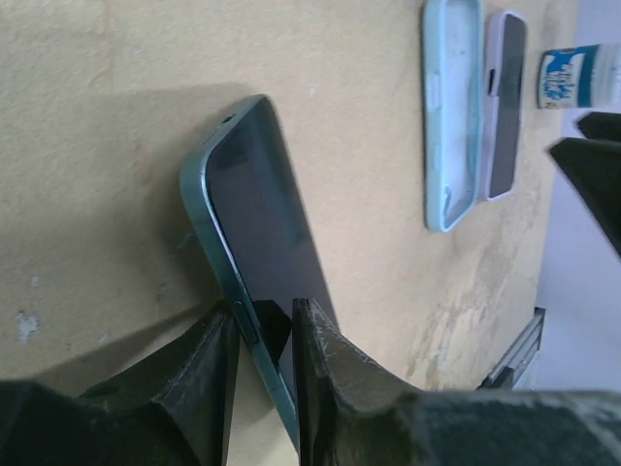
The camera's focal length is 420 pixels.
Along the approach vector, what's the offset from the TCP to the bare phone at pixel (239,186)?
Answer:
1.8 cm
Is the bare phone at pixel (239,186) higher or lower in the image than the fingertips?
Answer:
higher
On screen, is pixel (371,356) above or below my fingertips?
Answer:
below
